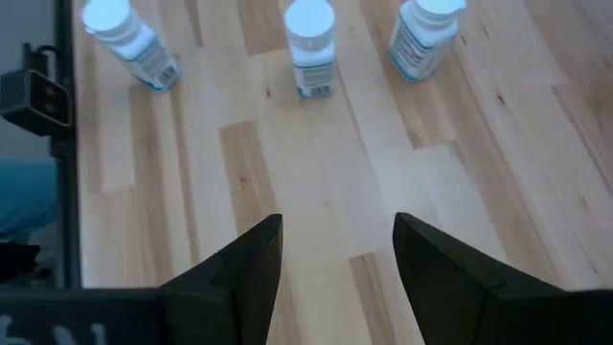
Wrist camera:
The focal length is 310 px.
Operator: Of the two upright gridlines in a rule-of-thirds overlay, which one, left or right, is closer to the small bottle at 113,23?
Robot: Left
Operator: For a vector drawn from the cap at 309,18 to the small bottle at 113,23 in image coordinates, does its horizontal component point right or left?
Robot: Left
